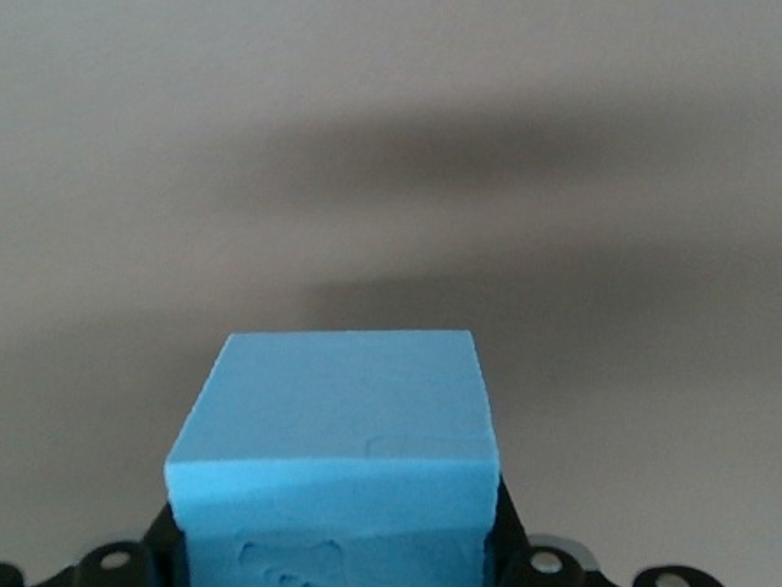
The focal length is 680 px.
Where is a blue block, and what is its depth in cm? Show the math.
Position in the image: (334, 463)
Opposite edges: (169, 491), (496, 491)
Size in pixels = 496 - 169 = 327 px
Actual size: about 6.0 cm
Distance from the camera = focal length * actual size / size in pixels = 680 * 6.0 / 327 = 12.5 cm
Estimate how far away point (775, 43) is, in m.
0.230
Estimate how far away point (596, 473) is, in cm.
28.5
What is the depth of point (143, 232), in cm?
23.7
